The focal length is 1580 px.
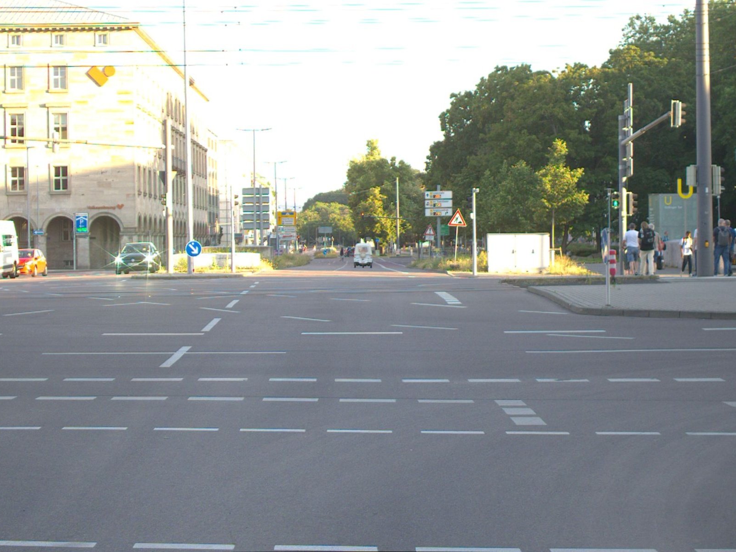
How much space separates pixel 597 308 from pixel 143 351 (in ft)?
31.0

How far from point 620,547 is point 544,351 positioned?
11835mm

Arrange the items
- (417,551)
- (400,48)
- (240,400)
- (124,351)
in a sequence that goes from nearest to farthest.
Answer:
(417,551)
(240,400)
(124,351)
(400,48)

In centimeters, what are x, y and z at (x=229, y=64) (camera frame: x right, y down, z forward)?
(-339, -514, 3856)

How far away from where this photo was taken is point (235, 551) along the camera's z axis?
7.84 metres

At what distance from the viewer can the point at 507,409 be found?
14020 mm

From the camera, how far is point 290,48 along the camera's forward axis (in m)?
35.8

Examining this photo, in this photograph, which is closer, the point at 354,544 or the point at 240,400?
the point at 354,544

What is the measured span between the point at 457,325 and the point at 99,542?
16.7m

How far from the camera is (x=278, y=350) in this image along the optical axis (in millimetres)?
19975

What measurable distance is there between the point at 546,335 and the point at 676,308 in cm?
438

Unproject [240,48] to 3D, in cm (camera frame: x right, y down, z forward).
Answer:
(-291, -516, 3595)

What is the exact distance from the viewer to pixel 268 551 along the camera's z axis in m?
7.83

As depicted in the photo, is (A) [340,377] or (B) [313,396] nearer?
(B) [313,396]

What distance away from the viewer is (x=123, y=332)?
2327 cm

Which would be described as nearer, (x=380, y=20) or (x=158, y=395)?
(x=158, y=395)

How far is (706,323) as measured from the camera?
24.0 m

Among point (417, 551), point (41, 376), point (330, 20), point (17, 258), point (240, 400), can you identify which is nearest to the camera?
point (417, 551)

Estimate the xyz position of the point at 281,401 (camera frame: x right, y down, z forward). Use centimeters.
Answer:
(-79, 115, 1450)

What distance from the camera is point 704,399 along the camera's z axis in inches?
592

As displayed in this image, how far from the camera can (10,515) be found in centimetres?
872

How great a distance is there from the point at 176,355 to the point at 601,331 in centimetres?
679

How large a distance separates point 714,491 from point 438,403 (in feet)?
16.1
